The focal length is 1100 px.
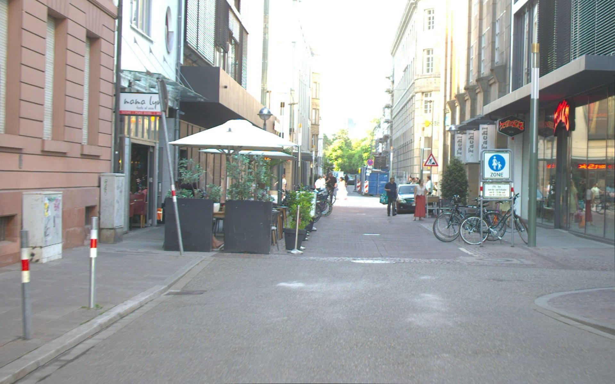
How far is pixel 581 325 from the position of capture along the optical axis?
1173 centimetres

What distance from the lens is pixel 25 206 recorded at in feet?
53.8

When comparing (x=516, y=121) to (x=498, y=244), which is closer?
(x=498, y=244)

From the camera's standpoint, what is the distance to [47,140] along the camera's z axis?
58.0 ft

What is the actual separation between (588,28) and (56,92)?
53.4ft

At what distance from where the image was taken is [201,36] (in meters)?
33.5

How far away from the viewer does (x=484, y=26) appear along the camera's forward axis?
55.9m

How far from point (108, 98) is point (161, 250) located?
3.50 meters

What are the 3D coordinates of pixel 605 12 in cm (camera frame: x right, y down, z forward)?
(750, -435, 2739)

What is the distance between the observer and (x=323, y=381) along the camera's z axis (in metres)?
8.35

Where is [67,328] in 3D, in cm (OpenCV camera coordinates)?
(-233, 136, 1071)

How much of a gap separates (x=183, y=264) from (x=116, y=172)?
5352 millimetres

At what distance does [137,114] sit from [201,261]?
581 centimetres

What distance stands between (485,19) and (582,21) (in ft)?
85.5

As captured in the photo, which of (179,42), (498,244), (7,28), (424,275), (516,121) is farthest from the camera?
(516,121)

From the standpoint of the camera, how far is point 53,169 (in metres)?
18.2

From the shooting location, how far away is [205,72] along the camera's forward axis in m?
32.0

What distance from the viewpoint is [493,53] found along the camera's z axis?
52345 millimetres

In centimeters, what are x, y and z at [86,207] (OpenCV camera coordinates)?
(-402, 36, 2020)

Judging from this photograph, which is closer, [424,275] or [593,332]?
[593,332]

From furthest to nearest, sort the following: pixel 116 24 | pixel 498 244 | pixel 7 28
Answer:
1. pixel 498 244
2. pixel 116 24
3. pixel 7 28

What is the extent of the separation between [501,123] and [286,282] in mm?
30141

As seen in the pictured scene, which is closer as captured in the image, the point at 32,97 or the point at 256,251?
the point at 32,97
